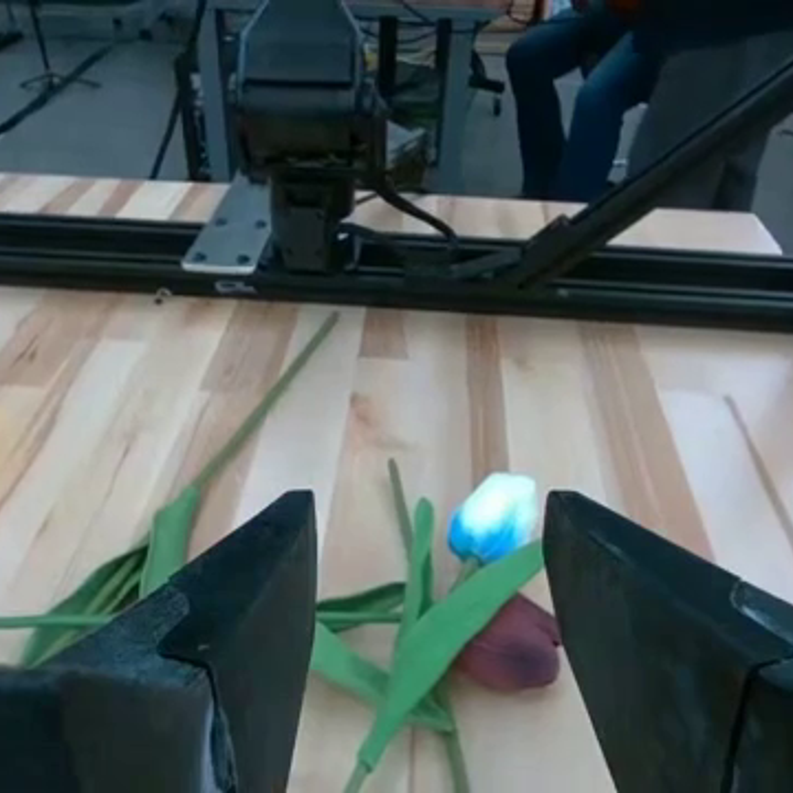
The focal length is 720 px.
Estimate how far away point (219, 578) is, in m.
0.076
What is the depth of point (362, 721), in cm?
26.1
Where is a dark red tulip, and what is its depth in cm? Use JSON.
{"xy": [507, 659], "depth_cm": 25.5}
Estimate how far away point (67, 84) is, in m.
3.589
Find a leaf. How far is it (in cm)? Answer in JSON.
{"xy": [338, 661], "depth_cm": 26.2}
